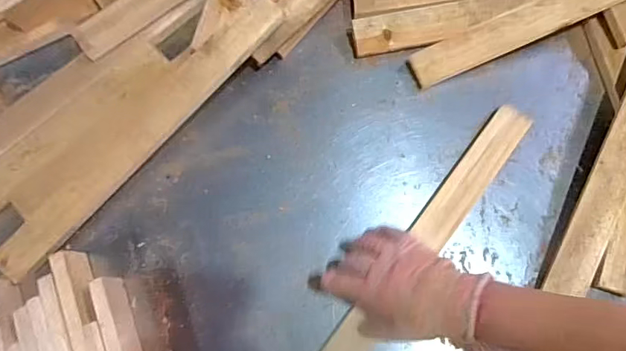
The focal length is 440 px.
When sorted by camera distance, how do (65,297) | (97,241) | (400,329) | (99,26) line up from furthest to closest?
(99,26), (97,241), (65,297), (400,329)

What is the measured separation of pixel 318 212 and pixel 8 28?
522 millimetres

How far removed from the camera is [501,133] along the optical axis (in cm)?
59.6

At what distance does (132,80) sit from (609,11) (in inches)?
27.09

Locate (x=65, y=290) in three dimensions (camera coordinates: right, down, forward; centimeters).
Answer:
(-30.0, 14.3, 56.3)

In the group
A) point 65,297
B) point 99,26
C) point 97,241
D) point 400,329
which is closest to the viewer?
point 400,329

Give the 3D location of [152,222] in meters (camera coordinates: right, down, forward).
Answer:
(-0.215, 0.067, 0.625)

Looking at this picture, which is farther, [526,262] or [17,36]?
[17,36]

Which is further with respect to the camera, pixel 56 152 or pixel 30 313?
pixel 56 152

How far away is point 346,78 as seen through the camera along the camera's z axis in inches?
25.90

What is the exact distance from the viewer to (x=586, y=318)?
13.51 inches

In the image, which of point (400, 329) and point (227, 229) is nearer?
point (400, 329)

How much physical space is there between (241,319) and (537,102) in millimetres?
519

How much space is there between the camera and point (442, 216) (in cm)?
58.5

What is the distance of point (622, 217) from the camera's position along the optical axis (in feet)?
1.77

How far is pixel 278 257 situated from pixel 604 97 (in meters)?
0.52

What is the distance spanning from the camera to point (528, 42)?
63.0 centimetres

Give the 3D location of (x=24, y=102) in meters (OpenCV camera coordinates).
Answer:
(-0.406, -0.100, 0.682)

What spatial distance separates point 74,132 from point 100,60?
11.1cm

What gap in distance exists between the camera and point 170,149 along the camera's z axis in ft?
2.12

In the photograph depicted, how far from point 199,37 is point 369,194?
0.32 m

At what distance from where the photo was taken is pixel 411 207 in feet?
1.96

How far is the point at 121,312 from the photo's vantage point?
570 millimetres
